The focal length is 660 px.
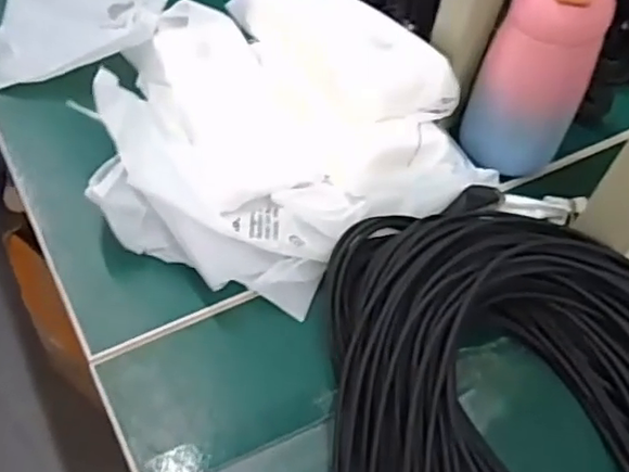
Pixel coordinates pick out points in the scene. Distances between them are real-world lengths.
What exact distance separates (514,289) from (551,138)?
5.63 inches

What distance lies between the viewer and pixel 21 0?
613 millimetres

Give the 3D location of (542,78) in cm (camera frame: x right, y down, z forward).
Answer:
(15.8, -11.0, 47.1)

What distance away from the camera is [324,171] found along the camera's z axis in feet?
1.569

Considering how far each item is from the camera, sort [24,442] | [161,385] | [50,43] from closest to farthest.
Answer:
[161,385] < [50,43] < [24,442]

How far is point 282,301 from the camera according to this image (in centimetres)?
43.0

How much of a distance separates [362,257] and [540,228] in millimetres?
117

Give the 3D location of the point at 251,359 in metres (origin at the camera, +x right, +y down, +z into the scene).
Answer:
(-0.042, 0.079, 0.421)

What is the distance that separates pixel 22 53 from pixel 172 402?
1.149 ft

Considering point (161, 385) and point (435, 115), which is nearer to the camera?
point (161, 385)

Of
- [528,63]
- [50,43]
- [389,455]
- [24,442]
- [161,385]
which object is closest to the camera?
[389,455]

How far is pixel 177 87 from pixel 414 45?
0.608ft

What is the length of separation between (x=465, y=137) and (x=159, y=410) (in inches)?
12.46

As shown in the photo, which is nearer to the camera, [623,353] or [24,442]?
[623,353]

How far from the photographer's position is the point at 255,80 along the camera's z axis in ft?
1.733

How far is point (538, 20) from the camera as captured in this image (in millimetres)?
444

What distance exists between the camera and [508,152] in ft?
1.676

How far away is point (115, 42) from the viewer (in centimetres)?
53.3

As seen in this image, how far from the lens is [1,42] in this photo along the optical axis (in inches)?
22.36

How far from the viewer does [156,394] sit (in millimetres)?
399

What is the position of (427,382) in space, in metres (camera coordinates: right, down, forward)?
(0.060, 0.079, 0.364)

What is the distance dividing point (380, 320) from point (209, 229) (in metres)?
0.125

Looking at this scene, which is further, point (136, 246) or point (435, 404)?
point (136, 246)
